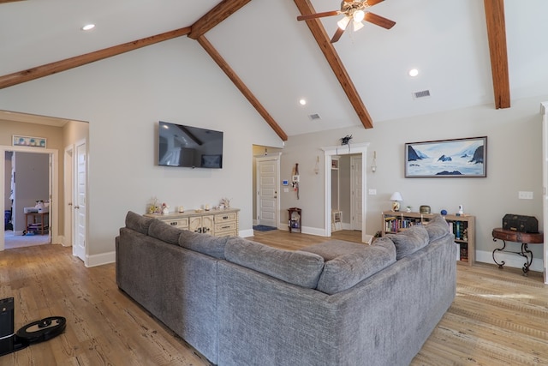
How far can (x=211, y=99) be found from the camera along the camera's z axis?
6160 millimetres

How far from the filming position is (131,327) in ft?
8.68

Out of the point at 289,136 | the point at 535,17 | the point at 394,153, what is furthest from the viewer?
the point at 289,136

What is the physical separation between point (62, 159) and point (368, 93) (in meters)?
6.63

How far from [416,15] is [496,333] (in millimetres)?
3926

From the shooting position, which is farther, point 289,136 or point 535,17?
point 289,136

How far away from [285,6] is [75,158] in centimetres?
460

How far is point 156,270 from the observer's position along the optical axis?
2686mm

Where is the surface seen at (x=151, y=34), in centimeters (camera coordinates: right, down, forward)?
(-201, -243, 457)

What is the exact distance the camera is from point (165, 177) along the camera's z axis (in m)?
5.41

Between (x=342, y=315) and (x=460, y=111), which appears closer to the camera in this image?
(x=342, y=315)

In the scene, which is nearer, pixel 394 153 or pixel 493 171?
pixel 493 171

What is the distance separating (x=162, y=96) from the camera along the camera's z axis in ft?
17.5

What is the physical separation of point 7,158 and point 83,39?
6.83 m

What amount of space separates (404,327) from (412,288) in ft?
0.92

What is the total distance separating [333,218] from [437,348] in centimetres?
525

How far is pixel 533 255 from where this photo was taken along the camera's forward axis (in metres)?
4.35

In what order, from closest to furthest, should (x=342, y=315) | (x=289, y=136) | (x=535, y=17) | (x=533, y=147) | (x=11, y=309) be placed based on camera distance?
(x=342, y=315) → (x=11, y=309) → (x=535, y=17) → (x=533, y=147) → (x=289, y=136)

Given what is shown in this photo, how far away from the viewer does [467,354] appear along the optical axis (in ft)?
7.39

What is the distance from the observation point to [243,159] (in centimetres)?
678

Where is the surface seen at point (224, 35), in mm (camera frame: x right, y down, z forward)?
(-950, -2842, 5391)

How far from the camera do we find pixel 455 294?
128 inches

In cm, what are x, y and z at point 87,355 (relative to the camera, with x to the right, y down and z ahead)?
(-149, 138, 224)
